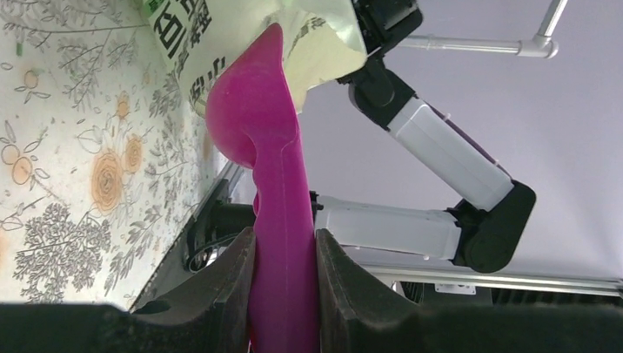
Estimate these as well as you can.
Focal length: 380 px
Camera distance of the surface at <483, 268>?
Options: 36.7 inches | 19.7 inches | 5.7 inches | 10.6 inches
19.7 inches
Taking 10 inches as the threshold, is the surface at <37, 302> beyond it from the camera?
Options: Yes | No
No
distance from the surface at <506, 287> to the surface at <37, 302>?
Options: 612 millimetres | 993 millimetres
993 millimetres
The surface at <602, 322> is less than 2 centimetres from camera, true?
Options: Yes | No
No
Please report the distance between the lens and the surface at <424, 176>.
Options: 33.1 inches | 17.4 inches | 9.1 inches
33.1 inches
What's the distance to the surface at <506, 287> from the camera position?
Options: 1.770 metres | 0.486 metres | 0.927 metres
0.927 metres
